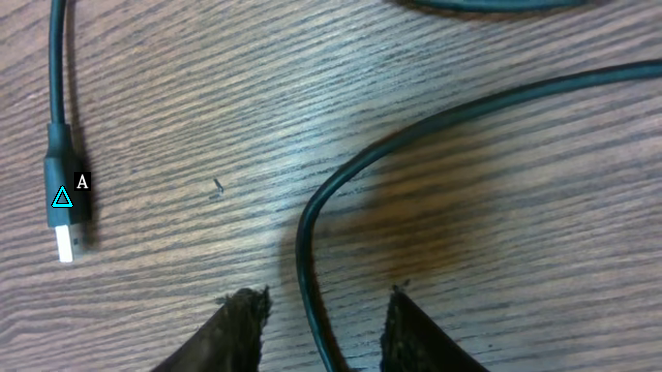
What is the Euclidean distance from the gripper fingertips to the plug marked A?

Around 100 mm

